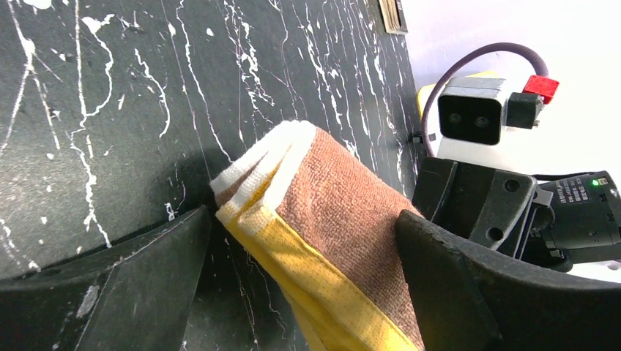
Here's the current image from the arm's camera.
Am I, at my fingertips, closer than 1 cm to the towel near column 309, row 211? no
